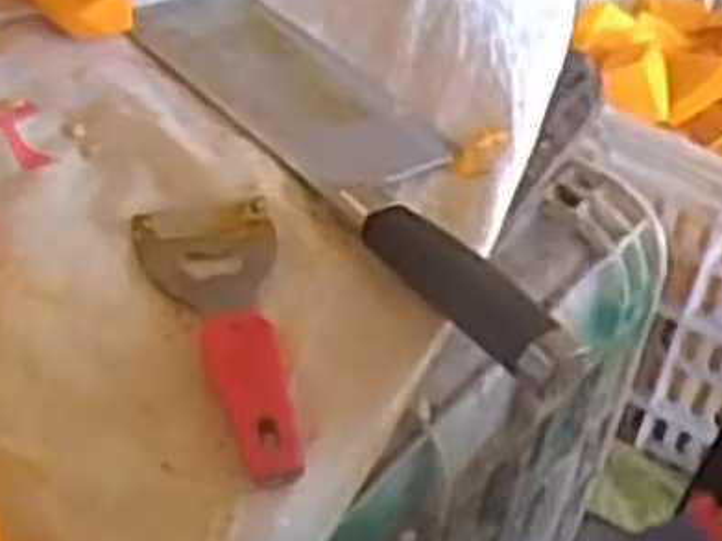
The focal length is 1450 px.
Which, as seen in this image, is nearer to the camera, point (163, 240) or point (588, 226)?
point (163, 240)

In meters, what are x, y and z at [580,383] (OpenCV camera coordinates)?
(0.091, 0.047, 0.612)

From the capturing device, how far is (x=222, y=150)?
661mm

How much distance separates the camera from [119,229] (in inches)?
24.27

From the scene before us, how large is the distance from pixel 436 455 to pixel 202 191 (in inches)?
6.07

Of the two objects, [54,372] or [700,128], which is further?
[700,128]

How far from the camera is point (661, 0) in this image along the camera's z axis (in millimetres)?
1190

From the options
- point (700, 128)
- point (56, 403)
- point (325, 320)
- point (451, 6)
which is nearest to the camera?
point (56, 403)

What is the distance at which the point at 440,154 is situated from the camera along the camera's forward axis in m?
0.690

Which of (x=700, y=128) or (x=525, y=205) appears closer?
(x=525, y=205)

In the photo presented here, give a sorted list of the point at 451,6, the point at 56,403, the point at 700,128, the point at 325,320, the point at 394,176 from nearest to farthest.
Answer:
the point at 56,403 → the point at 325,320 → the point at 394,176 → the point at 451,6 → the point at 700,128

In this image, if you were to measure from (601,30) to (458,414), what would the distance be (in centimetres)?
57.7

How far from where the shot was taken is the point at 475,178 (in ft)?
2.210

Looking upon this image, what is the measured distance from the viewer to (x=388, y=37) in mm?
769

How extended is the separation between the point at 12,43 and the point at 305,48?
0.492 feet

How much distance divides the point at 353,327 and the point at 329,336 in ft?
0.053

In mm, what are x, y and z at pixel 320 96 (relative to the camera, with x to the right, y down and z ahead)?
(-20, -84, 707)

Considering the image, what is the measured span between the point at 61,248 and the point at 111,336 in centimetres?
5.6

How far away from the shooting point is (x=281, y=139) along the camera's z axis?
674 millimetres

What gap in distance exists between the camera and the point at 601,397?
61.3cm

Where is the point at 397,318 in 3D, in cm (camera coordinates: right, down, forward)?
(1.5, 2.0, 61.1)

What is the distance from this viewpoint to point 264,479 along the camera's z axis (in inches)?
20.40

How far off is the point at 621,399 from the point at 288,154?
0.609 ft
